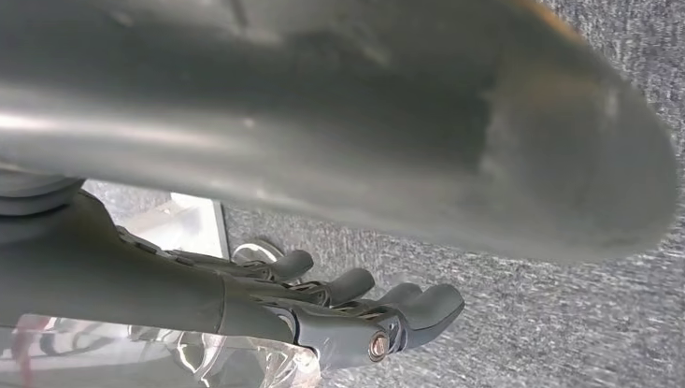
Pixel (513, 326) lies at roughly 28 inches from the camera.
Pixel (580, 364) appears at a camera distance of 25 inches.
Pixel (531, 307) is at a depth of 26 inches.
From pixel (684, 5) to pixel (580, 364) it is 21 inches.
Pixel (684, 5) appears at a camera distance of 17 inches.
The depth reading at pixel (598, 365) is 24 inches.
